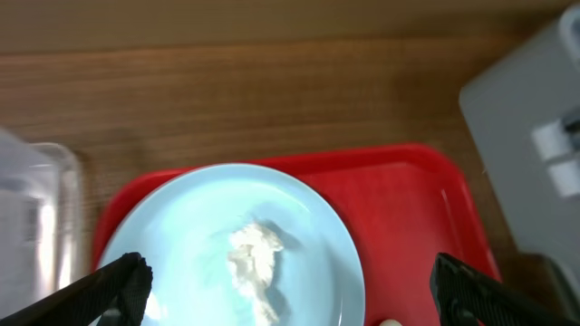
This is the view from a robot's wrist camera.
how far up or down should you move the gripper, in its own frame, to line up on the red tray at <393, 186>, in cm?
It's 5.9 cm down in the gripper's frame.
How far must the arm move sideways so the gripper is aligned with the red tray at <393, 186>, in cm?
Should be 9.1 cm right.
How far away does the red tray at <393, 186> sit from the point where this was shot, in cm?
Somewhere near 25.8 cm.
